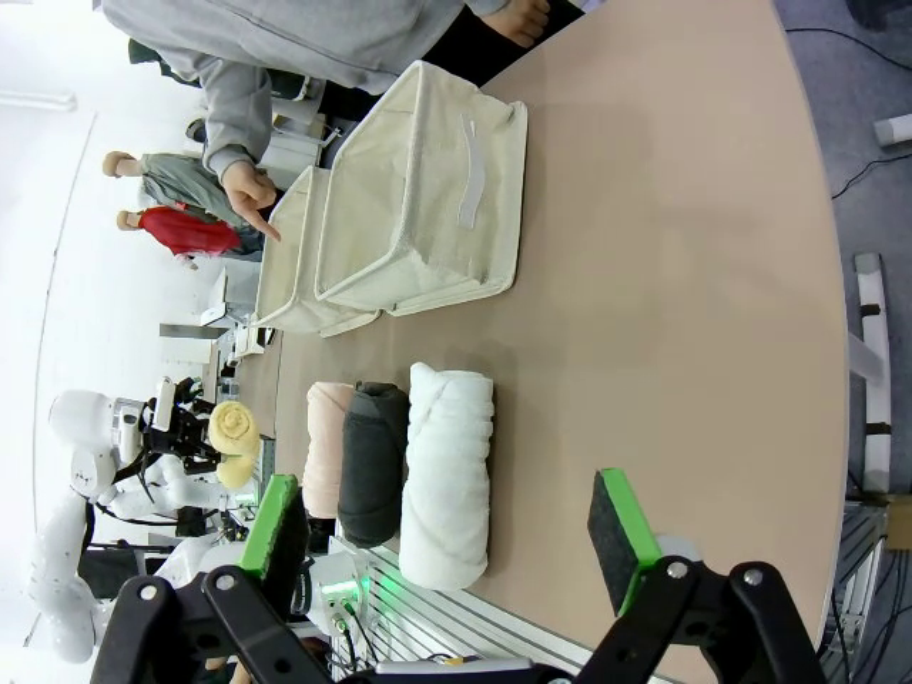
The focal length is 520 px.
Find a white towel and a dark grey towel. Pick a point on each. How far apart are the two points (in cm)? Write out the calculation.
White towel: at (448, 488), depth ≈ 45.9 cm
Dark grey towel: at (375, 431), depth ≈ 61.3 cm
Gap across the image ≈ 9.5 cm
Depth gap = 61.3 - 45.9 = 15.4 cm
Distance = √(gap across the image² + depth gap²) = √(9.5² + 15.4²) = 18.1 cm
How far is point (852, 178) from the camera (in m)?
0.912
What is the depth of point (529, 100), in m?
0.529
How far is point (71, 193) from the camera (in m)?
3.859
